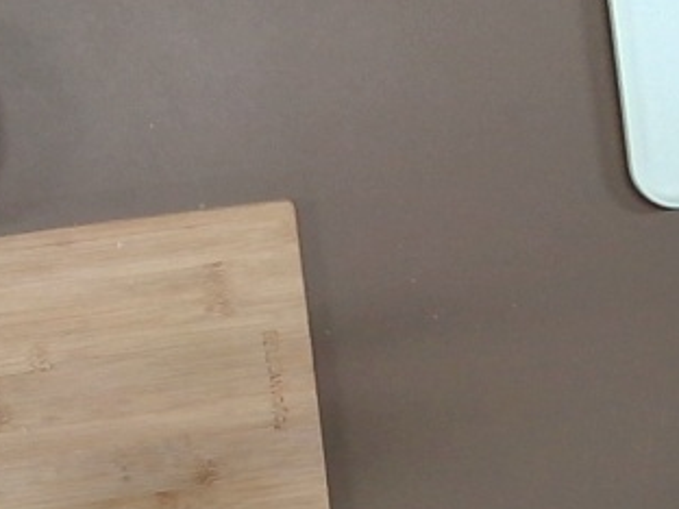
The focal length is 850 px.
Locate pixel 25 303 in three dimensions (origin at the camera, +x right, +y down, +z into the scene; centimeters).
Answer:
(-20.5, 3.2, 52.7)

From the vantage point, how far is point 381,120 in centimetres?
57.1

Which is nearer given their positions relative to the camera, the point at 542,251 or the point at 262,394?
the point at 262,394

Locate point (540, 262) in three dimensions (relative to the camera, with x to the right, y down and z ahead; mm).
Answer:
(135, 6, 601)

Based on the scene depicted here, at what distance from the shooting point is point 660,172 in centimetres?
60.8

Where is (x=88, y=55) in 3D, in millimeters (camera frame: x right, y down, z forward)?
(-162, -129, 532)

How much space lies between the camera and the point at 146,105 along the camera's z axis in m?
0.542

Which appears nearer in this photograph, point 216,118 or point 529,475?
point 216,118

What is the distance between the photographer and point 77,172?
538mm

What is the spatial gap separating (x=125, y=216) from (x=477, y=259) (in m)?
0.240

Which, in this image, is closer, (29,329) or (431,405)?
(29,329)

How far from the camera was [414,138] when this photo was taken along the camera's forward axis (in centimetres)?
57.6

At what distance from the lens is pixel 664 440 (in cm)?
63.1

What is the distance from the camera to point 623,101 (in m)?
0.597

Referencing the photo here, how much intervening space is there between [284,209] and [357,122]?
77mm

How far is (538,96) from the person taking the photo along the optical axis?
58.9cm

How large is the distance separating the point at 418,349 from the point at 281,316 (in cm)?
10.1

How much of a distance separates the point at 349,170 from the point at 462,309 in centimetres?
12.4

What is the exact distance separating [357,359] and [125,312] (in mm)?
162

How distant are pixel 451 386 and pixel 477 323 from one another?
4.7cm

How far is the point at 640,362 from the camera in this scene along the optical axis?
2.040 ft
